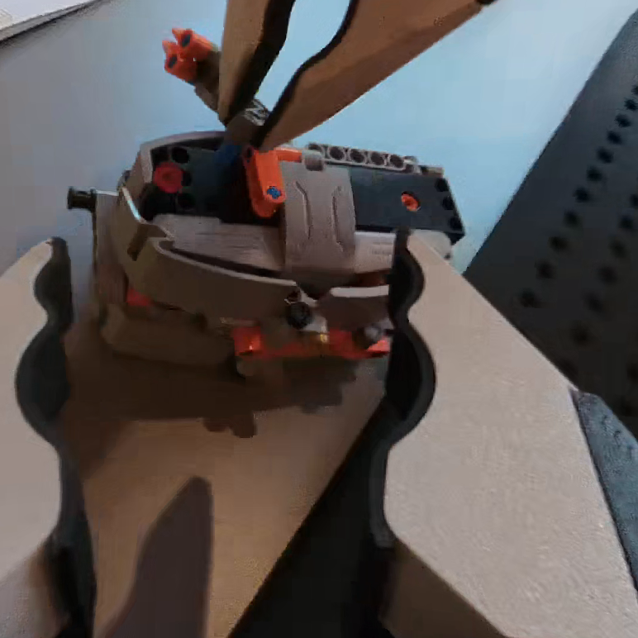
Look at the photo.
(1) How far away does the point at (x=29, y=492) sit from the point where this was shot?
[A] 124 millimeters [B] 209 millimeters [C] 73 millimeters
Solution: [C]
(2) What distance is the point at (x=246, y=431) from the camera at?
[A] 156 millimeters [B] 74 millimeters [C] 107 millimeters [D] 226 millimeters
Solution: [D]
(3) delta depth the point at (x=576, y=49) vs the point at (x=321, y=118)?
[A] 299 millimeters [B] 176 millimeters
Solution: [A]
